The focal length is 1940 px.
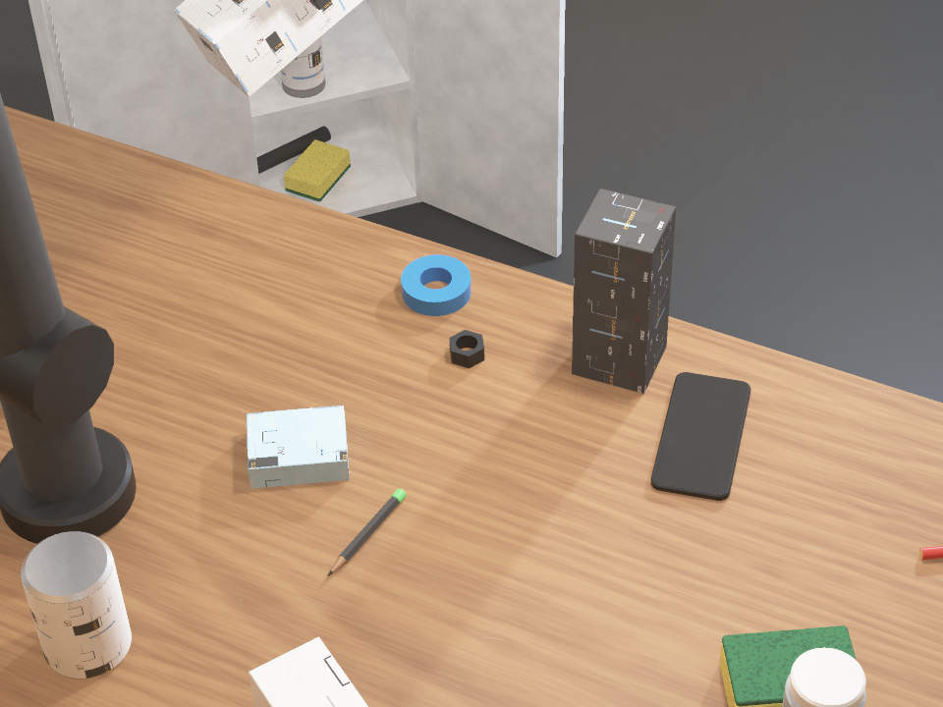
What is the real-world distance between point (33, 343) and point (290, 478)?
29.1 cm

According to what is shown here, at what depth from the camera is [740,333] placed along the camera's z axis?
112.14 inches

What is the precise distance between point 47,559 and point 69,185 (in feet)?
2.030

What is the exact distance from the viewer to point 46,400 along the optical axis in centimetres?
158.7

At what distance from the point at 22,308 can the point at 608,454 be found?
0.554m

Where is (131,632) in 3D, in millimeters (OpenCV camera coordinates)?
(-288, 236, 1641)

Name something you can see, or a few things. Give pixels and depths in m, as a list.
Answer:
- nut (467, 342): 1.877 m
- box (297, 447): 1.757 m

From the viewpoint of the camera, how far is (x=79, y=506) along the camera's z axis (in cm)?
170.3

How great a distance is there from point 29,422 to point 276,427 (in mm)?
239

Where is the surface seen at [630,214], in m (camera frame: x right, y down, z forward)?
(0.143, -0.125, 1.743)

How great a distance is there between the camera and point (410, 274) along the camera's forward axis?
1.931 meters

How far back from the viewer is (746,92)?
325.5 centimetres

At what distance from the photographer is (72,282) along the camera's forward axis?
6.435 ft

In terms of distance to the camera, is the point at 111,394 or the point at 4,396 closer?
the point at 4,396

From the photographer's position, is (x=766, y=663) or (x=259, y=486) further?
(x=259, y=486)

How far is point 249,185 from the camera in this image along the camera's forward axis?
6.771ft

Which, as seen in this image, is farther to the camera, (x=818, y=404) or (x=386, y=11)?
(x=386, y=11)

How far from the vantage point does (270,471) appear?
1.746 meters
